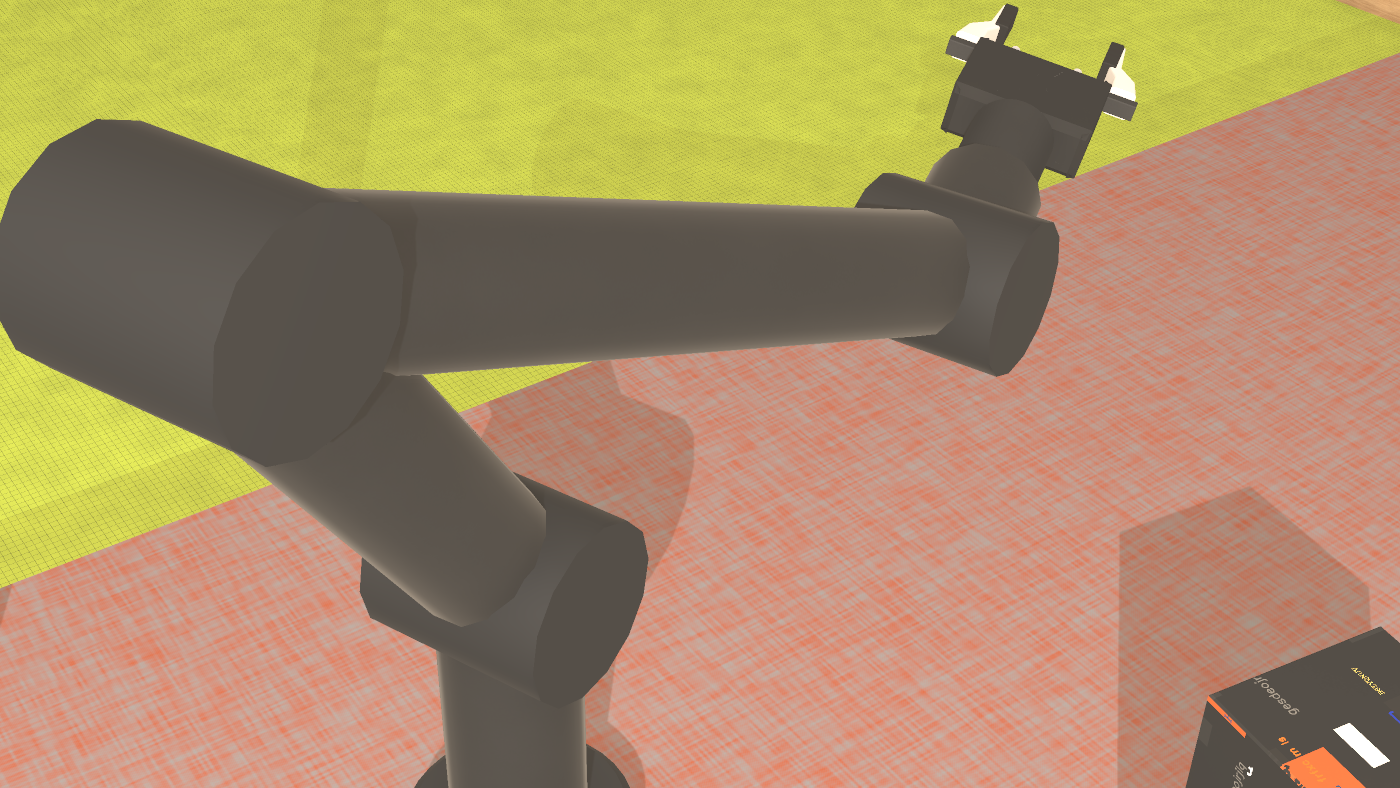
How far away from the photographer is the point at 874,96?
10.548 feet

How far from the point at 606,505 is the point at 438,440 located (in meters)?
0.409

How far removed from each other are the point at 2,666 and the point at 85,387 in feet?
5.580

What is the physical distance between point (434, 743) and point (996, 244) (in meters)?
0.333

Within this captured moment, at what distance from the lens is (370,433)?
543 millimetres

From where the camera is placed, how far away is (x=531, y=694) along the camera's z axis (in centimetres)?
66.6

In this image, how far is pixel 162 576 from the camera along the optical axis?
932 mm

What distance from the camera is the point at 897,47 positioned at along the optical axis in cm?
336.9

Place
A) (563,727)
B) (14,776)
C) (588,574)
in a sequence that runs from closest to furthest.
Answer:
(588,574)
(563,727)
(14,776)

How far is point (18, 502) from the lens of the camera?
2309mm

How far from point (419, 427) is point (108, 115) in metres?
2.742

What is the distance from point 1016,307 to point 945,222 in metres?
0.051

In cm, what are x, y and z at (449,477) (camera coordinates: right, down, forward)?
(-7.8, 2.6, 58.6)

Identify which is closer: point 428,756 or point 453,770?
point 453,770

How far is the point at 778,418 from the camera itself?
3.431 feet

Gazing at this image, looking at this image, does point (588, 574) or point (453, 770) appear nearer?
point (588, 574)

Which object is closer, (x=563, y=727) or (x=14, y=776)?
(x=563, y=727)

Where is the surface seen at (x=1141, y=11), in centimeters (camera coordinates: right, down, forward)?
(82.1, -71.1, 350.9)

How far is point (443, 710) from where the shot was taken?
0.726 metres

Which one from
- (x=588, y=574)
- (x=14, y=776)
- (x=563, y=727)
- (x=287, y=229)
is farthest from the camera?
(x=14, y=776)

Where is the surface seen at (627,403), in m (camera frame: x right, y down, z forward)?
(-0.041, 0.005, 1.055)

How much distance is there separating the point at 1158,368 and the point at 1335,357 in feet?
0.352

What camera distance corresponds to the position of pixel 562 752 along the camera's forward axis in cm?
72.3
